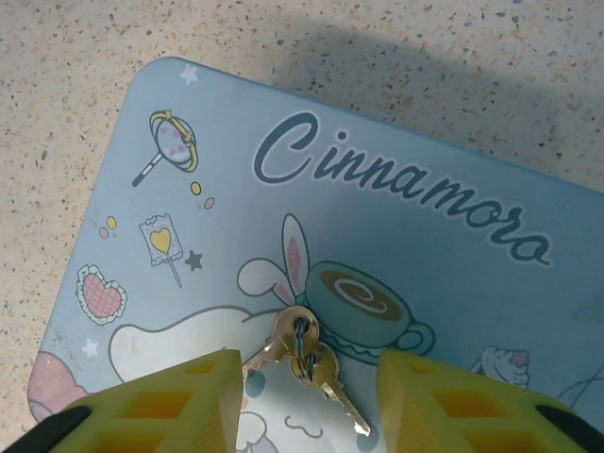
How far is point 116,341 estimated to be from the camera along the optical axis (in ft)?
0.380

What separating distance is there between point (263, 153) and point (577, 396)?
10.3cm

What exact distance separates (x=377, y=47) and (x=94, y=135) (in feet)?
0.517

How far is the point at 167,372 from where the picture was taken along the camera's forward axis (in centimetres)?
7.8

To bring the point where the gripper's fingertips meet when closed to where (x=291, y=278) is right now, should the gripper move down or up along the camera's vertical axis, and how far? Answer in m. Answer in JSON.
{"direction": "up", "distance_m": 0.021}

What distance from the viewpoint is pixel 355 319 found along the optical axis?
10.2 cm

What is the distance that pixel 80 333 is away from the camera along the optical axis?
11.8 centimetres

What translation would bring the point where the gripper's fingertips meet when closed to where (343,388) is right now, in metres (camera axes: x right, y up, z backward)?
(0.010, -0.009, -0.009)

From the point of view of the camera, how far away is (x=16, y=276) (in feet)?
0.697

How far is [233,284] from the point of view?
10.8 cm

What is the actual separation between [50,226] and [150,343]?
0.140 m

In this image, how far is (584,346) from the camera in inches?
3.59

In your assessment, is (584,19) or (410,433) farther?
(584,19)

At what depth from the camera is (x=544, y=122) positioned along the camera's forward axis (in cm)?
16.2

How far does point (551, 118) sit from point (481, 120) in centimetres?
2.9

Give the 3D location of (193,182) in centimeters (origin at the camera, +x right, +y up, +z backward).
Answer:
(-3.3, 1.4, -11.1)

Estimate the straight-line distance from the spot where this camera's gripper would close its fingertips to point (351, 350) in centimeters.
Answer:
1.5

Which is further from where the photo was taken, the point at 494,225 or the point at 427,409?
the point at 494,225

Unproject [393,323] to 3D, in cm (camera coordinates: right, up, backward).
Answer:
(2.4, -2.5, -10.0)

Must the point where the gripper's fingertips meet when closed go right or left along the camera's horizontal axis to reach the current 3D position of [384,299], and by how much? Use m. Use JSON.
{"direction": "right", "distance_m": 0.021}

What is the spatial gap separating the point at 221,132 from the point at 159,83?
0.026 m

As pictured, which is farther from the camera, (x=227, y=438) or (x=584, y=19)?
(x=584, y=19)

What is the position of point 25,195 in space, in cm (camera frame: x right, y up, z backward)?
(-16.1, 2.0, -21.2)

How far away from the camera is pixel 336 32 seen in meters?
0.180

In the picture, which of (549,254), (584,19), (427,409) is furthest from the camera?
(584,19)

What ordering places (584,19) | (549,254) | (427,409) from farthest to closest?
(584,19) > (549,254) > (427,409)

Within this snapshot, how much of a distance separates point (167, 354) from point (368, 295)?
6.4 cm
